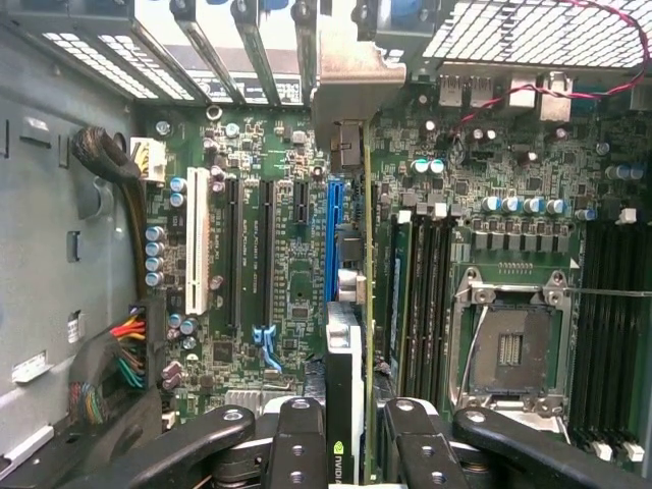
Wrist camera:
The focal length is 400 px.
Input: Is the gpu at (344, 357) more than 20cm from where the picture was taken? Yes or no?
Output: No.
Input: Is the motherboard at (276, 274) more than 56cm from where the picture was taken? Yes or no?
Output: No.
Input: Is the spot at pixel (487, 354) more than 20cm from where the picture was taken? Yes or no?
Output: Yes.
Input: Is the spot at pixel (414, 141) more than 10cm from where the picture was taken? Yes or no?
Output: Yes.
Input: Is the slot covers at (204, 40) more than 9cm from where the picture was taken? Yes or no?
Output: Yes.
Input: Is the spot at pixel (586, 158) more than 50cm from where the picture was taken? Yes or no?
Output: No.
